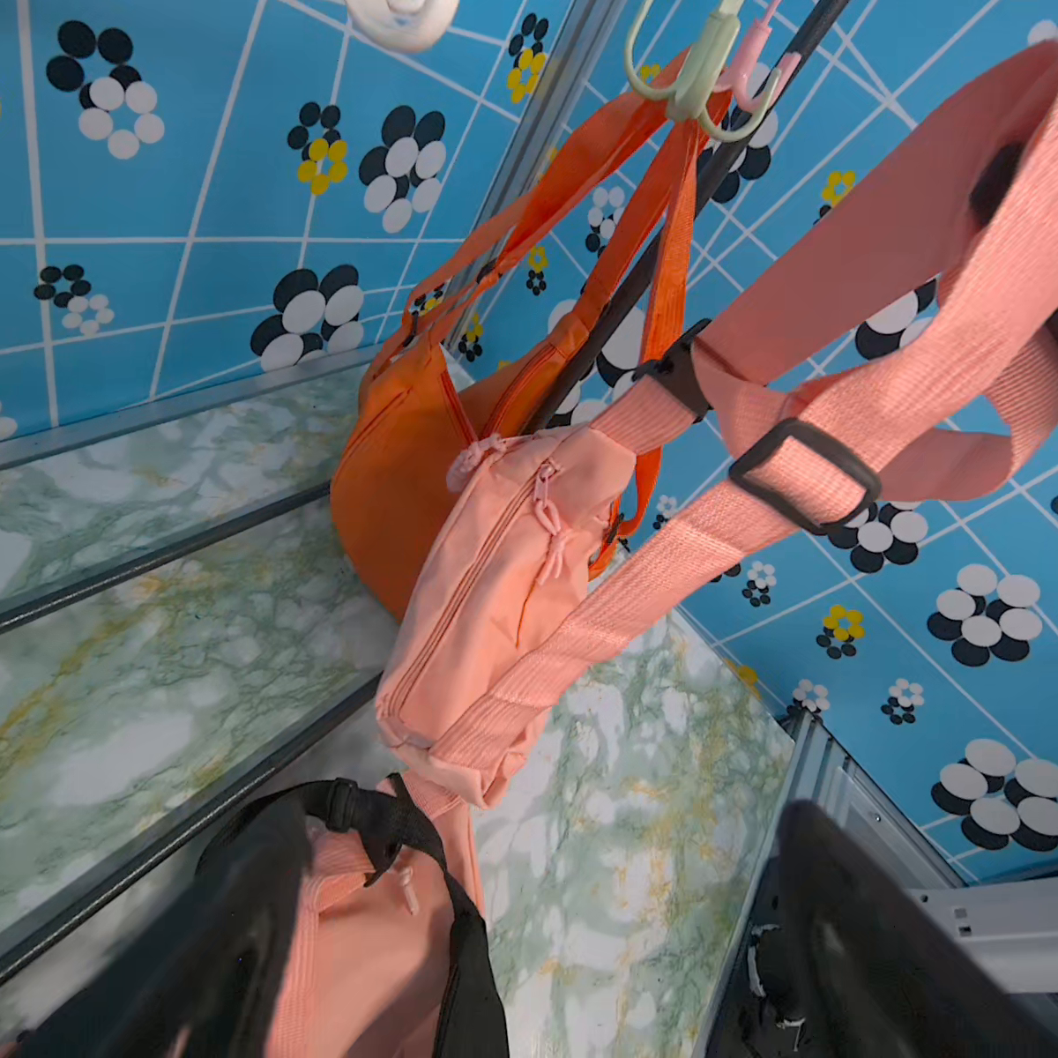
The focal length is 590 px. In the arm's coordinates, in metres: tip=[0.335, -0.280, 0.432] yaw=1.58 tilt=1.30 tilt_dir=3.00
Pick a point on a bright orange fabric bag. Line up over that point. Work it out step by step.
Bright orange fabric bag: pixel (406, 439)
Where the gripper would land: (193, 1050)
Offset right in the picture ≈ 0.014 m
Offset up in the picture ≈ 0.364 m
Picture right, in the arm's axes = (cos(yaw), sin(yaw)) = (cos(1.58), sin(1.58)) = (-0.009, 1.000)
Picture up, in the arm's axes = (-sin(yaw), cos(yaw)) = (-1.000, -0.009)
Move = offset right · picture right + offset up · picture up = 0.014 · (-0.009, 1.000) + 0.364 · (-1.000, -0.009) = (-0.364, 0.011) m
Target = tip + move = (0.335, -0.280) + (-0.364, 0.011) = (-0.029, -0.269) m
Length of the move = √((-0.364)² + 0.011²) = 0.364 m
Lined up already (within 0.02 m)? 0.364 ≥ 0.02, so no
